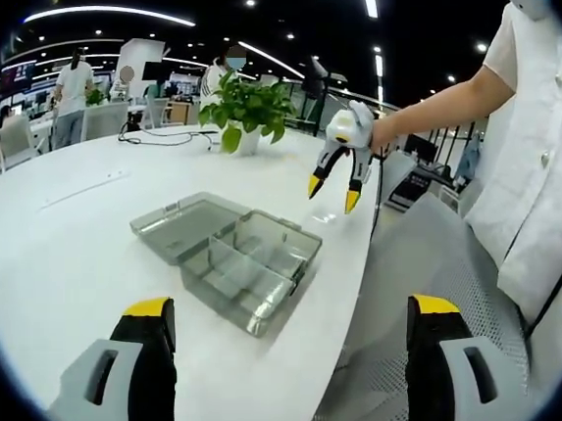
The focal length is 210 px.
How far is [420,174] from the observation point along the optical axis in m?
2.42

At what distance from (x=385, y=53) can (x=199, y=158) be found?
4.45 metres

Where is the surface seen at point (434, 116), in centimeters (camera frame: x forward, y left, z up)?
(28.6, -29.2, 18.1)

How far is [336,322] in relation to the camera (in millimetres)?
218

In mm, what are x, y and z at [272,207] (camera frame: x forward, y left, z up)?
(445, 19, 7)

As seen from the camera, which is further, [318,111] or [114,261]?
[318,111]

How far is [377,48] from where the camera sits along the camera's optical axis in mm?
2839

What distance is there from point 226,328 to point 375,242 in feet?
1.06

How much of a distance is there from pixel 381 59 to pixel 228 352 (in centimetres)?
500.0

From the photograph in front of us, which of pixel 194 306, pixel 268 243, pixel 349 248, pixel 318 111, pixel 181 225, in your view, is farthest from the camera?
pixel 318 111

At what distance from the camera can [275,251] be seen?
1.032ft

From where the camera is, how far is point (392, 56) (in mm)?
2863

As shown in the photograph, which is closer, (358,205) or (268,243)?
(268,243)

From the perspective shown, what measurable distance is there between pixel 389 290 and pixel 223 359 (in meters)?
0.23

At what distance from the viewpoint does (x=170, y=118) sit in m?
3.96

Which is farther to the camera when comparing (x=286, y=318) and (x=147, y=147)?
(x=147, y=147)

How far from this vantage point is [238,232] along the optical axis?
29.7cm

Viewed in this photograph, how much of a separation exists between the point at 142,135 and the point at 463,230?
1.17 meters

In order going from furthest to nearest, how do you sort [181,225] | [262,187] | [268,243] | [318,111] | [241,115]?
[318,111]
[241,115]
[262,187]
[268,243]
[181,225]

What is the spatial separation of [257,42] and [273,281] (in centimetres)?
545.5

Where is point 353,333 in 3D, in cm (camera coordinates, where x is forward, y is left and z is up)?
(21.8, -9.1, -15.7)

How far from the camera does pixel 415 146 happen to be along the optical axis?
2.68 metres

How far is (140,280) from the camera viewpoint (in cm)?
20.2
